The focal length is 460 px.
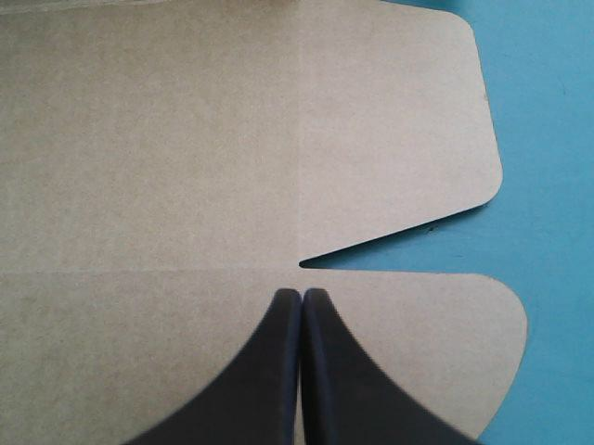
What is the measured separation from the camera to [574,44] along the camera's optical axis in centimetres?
24.5

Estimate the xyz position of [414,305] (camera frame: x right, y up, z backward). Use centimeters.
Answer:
(5.1, -4.5, -20.0)

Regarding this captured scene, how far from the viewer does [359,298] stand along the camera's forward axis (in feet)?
0.661

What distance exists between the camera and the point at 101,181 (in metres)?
0.237

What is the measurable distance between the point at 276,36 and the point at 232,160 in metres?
0.080

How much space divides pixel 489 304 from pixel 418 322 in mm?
32

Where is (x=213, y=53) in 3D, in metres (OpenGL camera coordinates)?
(-0.046, 0.084, -0.261)

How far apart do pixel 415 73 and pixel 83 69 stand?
186 millimetres

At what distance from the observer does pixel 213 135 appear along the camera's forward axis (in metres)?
0.241

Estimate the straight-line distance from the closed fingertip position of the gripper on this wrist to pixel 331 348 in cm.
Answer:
3.5

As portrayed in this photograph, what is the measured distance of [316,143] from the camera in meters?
0.235

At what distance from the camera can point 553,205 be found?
0.703ft

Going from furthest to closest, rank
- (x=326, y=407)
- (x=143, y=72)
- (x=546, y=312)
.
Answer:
1. (x=143, y=72)
2. (x=546, y=312)
3. (x=326, y=407)

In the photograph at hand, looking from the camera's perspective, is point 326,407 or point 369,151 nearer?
point 326,407

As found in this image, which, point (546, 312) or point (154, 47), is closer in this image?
point (546, 312)

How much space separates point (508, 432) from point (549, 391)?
0.024 metres

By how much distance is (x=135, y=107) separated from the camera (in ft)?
0.827

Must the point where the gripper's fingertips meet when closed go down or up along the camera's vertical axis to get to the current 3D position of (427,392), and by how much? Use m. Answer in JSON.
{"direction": "down", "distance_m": 0.045}

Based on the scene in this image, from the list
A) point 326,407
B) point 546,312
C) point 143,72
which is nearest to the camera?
point 326,407

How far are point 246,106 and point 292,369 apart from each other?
7.29 inches

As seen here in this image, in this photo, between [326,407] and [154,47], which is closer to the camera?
[326,407]

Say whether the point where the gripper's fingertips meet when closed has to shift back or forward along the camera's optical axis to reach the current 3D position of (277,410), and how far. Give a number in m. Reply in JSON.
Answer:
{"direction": "back", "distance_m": 0.055}

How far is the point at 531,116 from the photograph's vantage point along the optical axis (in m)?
0.232

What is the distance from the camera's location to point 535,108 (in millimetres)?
233

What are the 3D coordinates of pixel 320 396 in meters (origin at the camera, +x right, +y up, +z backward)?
(0.004, -0.031, -0.073)

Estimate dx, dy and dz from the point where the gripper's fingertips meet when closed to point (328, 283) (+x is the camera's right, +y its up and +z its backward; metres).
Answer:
(0.013, -0.005, -0.083)

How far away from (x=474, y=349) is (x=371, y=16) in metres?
0.184
